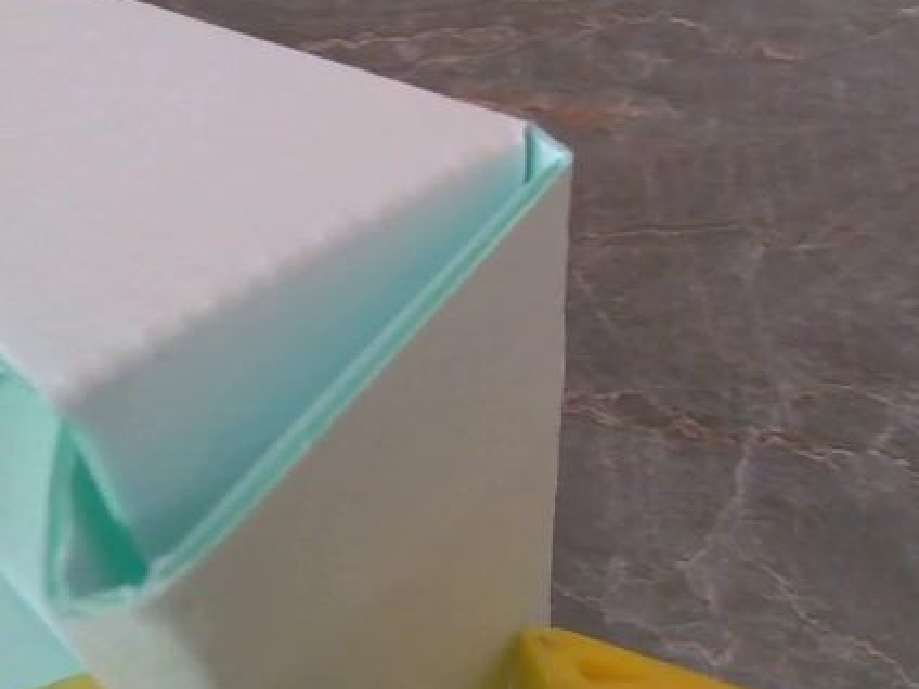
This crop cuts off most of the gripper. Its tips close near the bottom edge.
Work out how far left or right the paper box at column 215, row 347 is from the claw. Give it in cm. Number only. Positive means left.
1.2

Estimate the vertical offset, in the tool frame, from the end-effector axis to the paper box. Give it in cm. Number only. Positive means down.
-4.8

